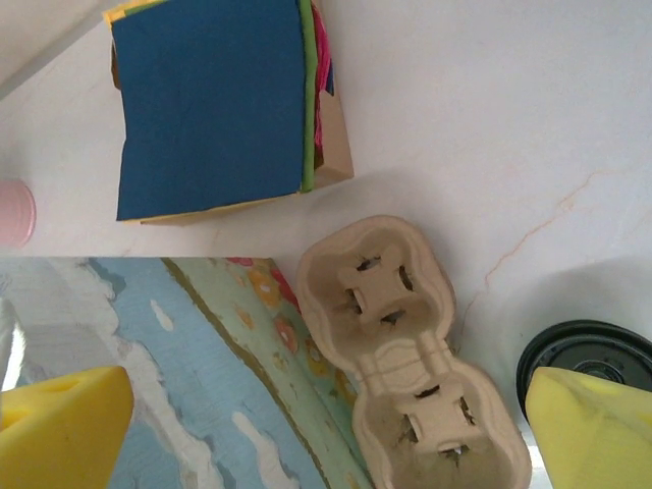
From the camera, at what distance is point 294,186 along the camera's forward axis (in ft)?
0.973

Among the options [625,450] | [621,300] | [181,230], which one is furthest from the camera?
[181,230]

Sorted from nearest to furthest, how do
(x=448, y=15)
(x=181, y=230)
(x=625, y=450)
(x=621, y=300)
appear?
(x=625, y=450)
(x=621, y=300)
(x=448, y=15)
(x=181, y=230)

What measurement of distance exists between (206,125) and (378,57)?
160 mm

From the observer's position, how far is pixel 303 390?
0.274 meters

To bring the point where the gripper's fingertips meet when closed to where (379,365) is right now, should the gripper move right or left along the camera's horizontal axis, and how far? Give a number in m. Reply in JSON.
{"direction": "right", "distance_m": 0.038}

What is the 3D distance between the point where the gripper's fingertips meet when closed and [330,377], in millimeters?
234

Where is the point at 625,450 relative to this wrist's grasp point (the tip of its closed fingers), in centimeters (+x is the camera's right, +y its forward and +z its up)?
(4.8, -2.9, 0.0)

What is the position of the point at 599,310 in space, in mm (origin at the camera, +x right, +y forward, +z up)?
(194, 280, -46)

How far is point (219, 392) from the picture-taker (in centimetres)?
21.0

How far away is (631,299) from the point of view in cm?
27.2

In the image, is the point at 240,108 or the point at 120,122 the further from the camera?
the point at 120,122

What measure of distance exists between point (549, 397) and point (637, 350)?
0.211 metres

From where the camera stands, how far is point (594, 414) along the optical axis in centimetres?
7.2

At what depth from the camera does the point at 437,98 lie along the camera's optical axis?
32.4 cm

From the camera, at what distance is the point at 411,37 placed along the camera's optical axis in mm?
333

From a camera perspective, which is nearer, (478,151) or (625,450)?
(625,450)

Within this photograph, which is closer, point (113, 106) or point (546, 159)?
point (546, 159)

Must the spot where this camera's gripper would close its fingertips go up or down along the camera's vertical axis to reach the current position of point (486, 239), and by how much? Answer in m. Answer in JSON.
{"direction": "up", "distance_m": 0.037}

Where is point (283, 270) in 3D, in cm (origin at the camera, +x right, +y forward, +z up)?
(-3.9, 38.4, -2.5)

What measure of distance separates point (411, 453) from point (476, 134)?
25.3 centimetres

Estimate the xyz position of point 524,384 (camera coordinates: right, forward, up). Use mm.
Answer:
(137, 271, -96)

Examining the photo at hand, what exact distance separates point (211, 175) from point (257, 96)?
2.98 inches

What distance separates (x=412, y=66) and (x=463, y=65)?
0.041m

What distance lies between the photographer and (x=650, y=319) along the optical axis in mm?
268

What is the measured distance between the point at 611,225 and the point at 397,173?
15.9 centimetres

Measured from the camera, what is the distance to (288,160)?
30.3 cm
